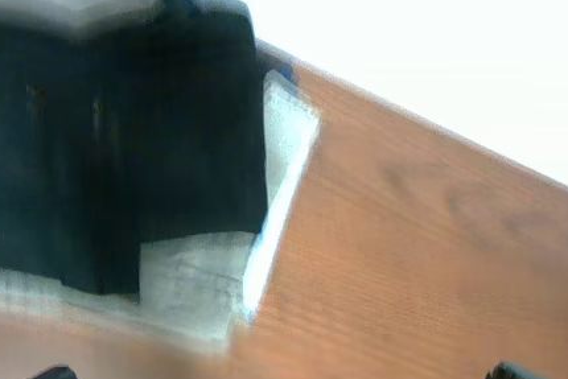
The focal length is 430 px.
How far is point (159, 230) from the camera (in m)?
0.31
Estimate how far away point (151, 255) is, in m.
0.32
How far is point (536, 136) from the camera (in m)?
0.53
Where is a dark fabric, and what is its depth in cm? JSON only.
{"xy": [105, 123], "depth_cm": 27.9}
